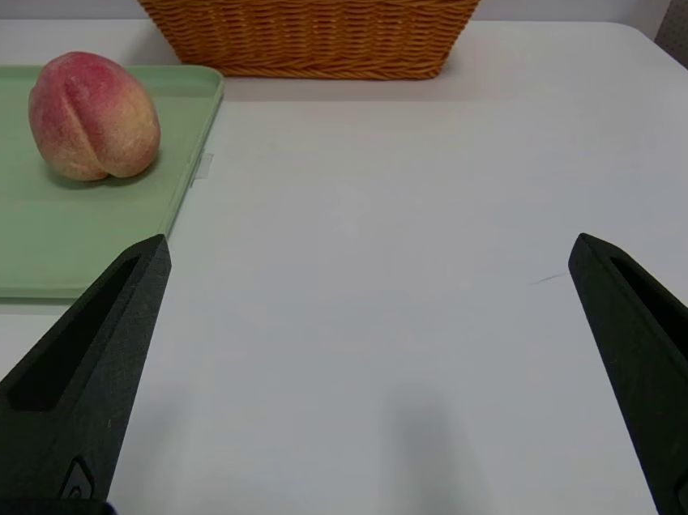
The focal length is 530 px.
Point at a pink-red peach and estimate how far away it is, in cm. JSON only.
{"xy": [94, 115], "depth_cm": 28.8}
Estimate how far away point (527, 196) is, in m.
0.32
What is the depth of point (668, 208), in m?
0.32
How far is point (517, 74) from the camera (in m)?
0.46
